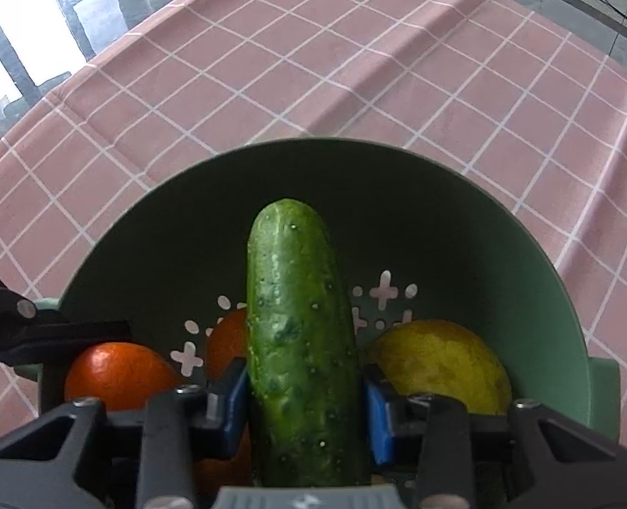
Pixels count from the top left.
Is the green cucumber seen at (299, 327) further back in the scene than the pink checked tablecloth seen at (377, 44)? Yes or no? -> No
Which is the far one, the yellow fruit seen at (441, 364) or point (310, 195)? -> Point (310, 195) is the farther one.
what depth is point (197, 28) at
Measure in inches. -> The depth is 13.7 inches.
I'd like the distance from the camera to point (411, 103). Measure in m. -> 0.304 metres from the camera.
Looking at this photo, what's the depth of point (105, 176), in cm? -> Roughly 28.5 centimetres from the viewpoint.
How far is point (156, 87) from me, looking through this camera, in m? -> Roughly 0.319 metres.
